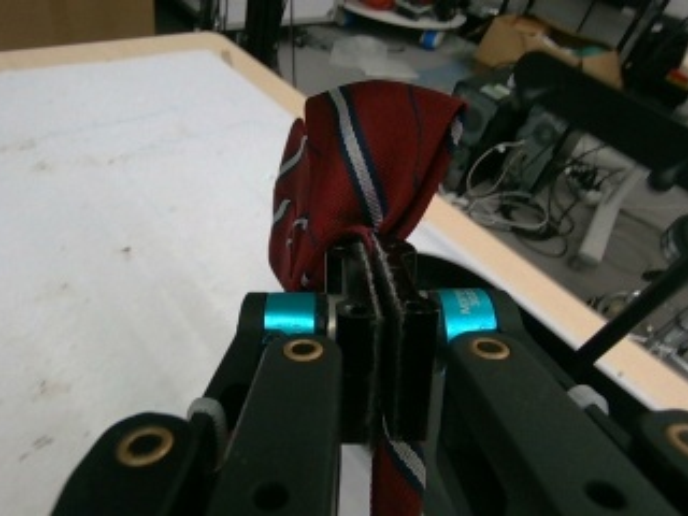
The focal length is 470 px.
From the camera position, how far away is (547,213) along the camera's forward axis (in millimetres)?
1690

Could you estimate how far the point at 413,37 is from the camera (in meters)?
2.823

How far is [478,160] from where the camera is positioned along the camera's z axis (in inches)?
63.55

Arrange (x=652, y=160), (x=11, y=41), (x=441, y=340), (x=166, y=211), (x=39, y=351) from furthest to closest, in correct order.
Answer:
(x=11, y=41)
(x=166, y=211)
(x=39, y=351)
(x=652, y=160)
(x=441, y=340)

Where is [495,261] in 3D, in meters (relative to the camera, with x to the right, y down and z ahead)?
(0.142, 0.003, 0.450)

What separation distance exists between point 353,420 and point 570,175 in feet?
6.879

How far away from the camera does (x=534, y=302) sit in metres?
0.421

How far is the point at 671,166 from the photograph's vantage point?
21.4 centimetres

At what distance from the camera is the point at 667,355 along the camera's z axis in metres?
1.214

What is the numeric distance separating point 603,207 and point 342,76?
1.263 metres

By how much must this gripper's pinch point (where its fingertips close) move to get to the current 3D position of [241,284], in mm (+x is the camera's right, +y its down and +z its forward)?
(-78, 13, 228)

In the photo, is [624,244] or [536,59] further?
[624,244]

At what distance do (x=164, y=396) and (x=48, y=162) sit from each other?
0.254 meters

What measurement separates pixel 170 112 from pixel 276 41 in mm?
1025

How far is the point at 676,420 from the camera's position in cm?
5.9

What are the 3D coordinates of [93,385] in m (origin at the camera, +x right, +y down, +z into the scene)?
(-0.145, 0.074, 0.261)

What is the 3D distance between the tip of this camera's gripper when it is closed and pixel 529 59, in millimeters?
192

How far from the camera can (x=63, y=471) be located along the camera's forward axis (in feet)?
0.745

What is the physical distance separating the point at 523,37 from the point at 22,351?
2557 mm

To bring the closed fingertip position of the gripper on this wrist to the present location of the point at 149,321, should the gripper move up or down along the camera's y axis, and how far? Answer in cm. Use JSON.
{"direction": "down", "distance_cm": 3.5}

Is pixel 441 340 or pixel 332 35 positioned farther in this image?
pixel 332 35

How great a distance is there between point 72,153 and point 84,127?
0.045 metres

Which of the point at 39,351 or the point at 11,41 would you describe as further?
the point at 11,41

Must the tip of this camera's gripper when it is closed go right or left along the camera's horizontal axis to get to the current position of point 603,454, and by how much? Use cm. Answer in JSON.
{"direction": "right", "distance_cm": 2.5}

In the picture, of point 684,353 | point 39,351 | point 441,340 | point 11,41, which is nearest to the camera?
point 441,340

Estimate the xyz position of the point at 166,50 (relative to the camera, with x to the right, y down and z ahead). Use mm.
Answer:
(-245, -286, 628)

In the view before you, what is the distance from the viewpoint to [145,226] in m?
0.360
